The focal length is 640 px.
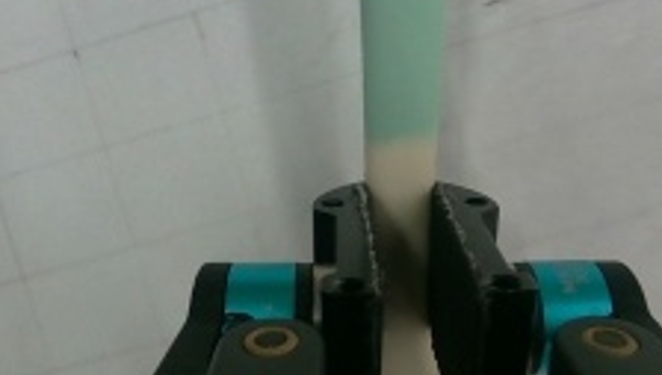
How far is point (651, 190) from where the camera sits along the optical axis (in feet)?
0.388

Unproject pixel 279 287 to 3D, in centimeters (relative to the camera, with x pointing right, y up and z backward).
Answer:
(-0.6, -1.3, -7.9)

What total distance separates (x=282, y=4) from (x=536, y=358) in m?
0.080

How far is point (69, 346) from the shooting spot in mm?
126

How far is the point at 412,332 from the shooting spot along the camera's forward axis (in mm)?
100

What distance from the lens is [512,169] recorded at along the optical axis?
4.71 inches

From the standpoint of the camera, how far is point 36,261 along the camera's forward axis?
0.126 metres

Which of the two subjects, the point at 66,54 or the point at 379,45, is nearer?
the point at 379,45

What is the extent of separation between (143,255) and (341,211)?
0.169ft

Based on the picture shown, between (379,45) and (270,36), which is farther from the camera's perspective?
(270,36)

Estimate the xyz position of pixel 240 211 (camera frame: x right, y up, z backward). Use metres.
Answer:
(-0.017, -0.005, -0.123)

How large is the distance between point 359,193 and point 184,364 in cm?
4.0

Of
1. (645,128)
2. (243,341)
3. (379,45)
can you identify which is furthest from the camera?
(645,128)

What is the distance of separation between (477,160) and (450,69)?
0.018m

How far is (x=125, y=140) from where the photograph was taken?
0.124 meters

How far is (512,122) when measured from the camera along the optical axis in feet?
0.392

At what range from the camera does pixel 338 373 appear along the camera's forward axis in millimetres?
71

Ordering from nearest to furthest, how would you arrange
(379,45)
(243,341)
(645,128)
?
1. (243,341)
2. (379,45)
3. (645,128)

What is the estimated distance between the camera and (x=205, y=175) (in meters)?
0.123

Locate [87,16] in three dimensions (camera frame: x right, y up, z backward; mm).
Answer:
(-46, 33, -124)

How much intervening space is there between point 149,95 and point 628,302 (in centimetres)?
9.1

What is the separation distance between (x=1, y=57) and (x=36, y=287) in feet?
0.149

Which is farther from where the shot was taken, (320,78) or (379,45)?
(320,78)
